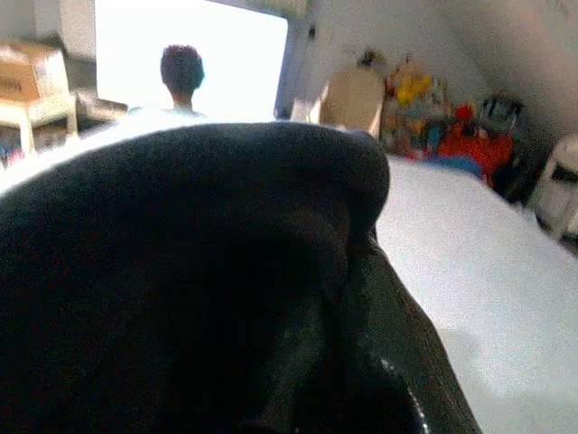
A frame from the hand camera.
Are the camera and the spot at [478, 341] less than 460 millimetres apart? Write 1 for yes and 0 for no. 1
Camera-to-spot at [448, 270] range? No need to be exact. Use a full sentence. The photo places the spot at [448, 270] at a depth of 403 millimetres.
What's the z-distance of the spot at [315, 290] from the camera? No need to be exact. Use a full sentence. The camera is separated from the spot at [315, 290] by 62 millimetres.
